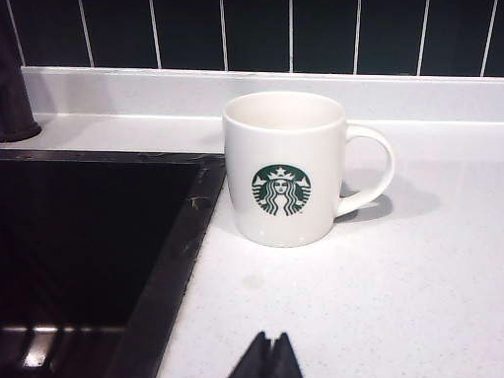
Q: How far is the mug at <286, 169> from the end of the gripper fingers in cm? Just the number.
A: 19.6
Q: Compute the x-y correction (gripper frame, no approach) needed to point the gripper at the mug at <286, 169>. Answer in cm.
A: left: 1.6, down: 6.5
